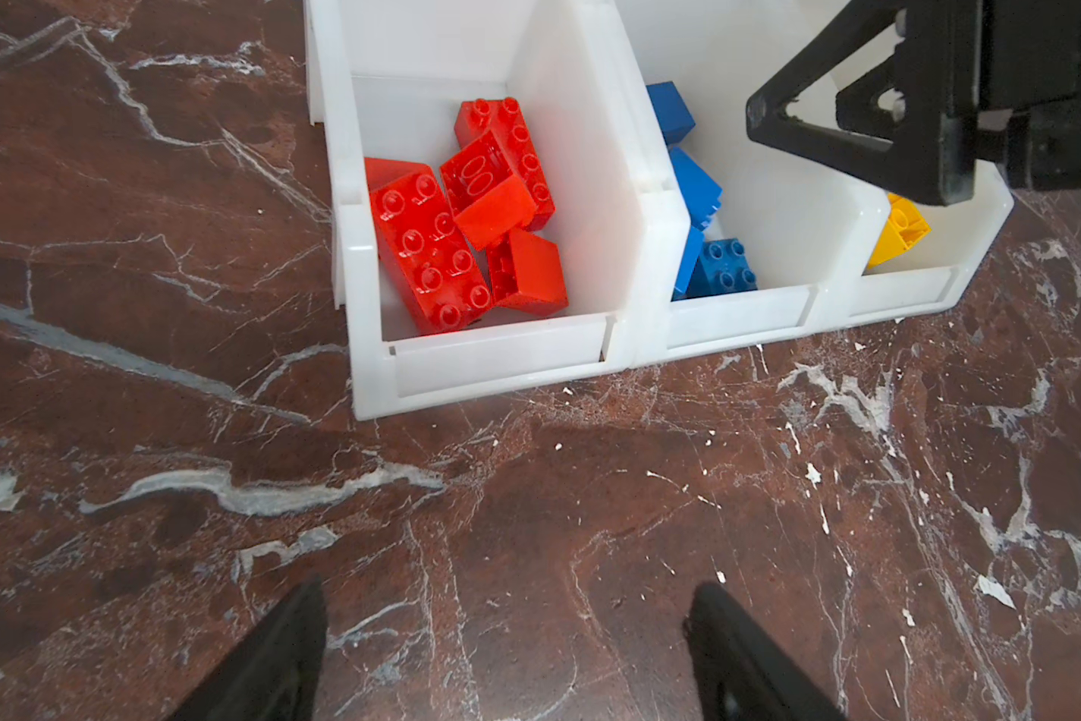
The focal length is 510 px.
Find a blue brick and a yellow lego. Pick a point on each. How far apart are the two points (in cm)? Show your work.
Blue brick: at (673, 116), depth: about 31.1 cm
Yellow lego: at (906, 226), depth: about 30.7 cm
Gap in the image plane: about 15.3 cm
Depth gap = 31.1 - 30.7 = 0.4 cm
Distance = sqrt(gap in the image plane^2 + depth gap^2) = sqrt(15.3^2 + 0.4^2) = 15.3 cm
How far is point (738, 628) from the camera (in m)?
0.078
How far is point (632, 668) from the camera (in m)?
0.217
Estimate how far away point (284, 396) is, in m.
0.209
